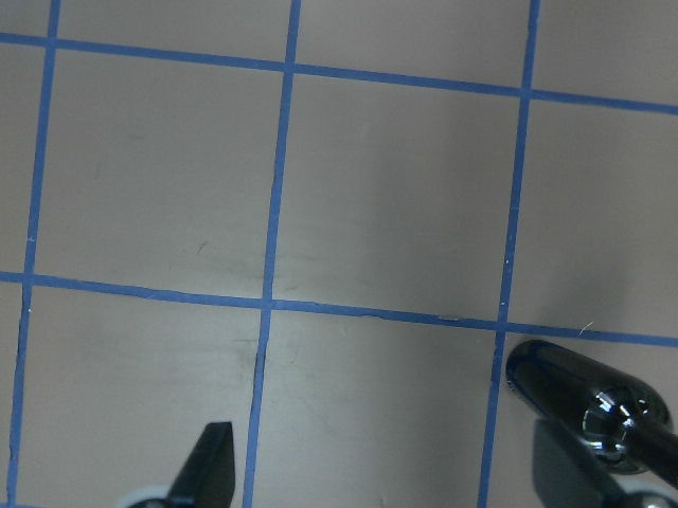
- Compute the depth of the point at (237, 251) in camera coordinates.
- 498 mm.
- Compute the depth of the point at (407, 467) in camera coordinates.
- 505 mm.
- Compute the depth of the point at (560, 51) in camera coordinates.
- 498 mm.
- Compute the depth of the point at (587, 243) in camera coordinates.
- 503 mm.
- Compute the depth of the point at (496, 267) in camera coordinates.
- 503 mm.
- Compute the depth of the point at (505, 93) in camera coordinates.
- 499 mm.
